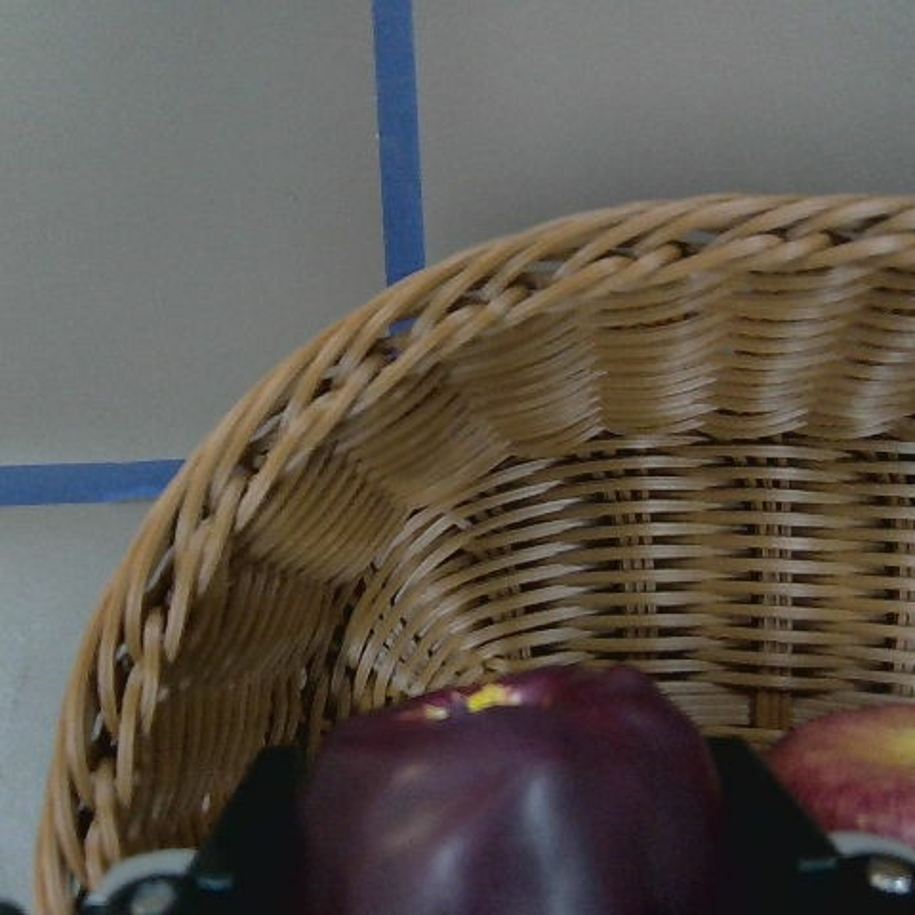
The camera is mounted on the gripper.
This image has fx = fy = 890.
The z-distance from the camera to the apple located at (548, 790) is 5.1 inches.
